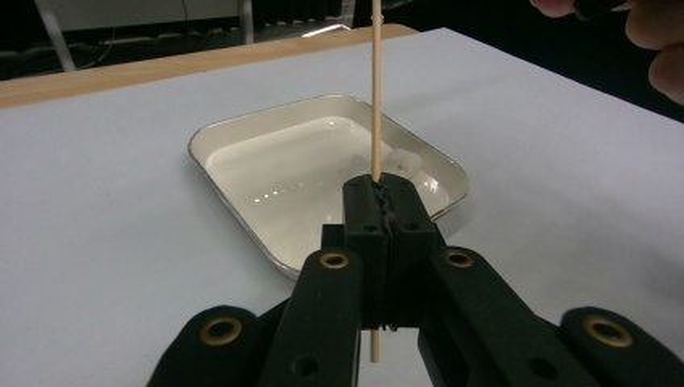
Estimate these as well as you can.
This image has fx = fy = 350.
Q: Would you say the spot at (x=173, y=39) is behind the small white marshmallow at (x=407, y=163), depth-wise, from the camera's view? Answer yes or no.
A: Yes.
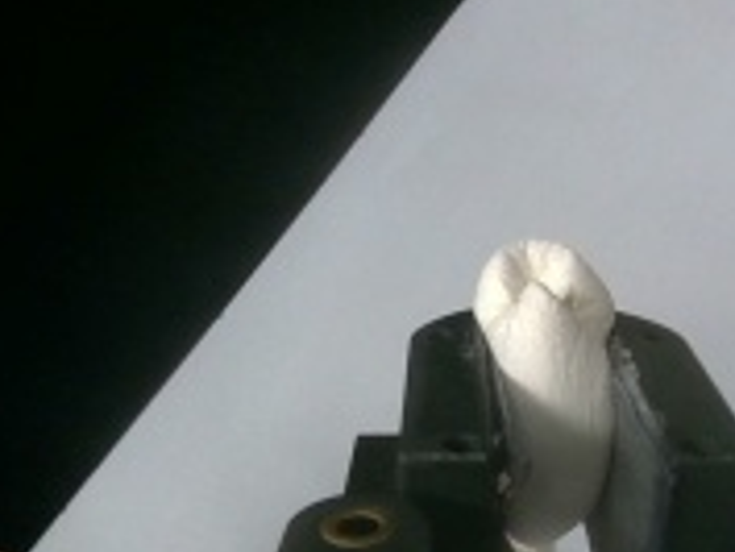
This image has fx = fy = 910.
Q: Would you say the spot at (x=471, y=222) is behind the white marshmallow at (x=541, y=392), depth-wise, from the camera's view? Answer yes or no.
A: Yes.
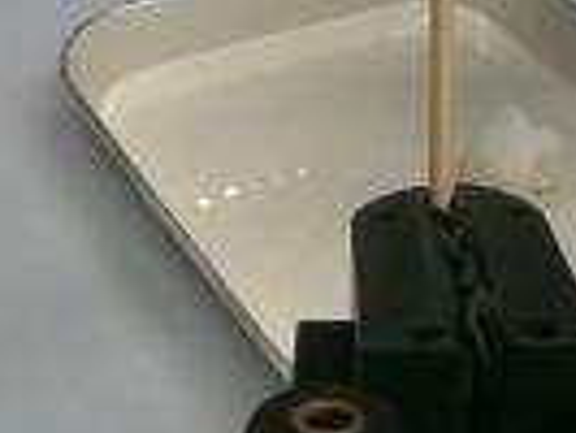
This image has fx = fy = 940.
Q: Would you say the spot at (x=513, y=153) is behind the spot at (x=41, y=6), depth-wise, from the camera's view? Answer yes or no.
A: No.
